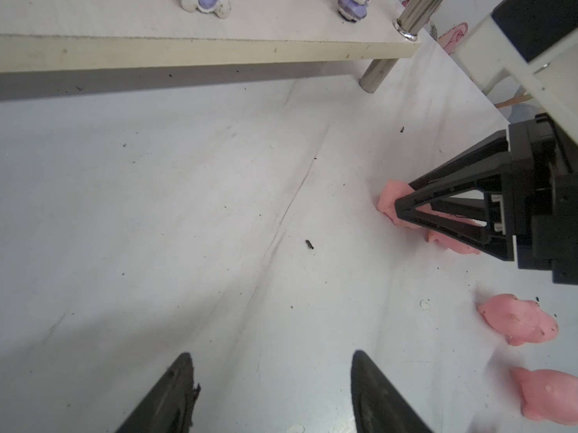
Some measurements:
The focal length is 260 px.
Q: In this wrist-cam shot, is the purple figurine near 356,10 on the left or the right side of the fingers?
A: Right.
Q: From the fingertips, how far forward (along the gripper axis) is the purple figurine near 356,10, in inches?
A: 8.4 inches.
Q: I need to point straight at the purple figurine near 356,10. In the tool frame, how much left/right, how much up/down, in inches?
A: Right 2.9 inches; up 5.4 inches.
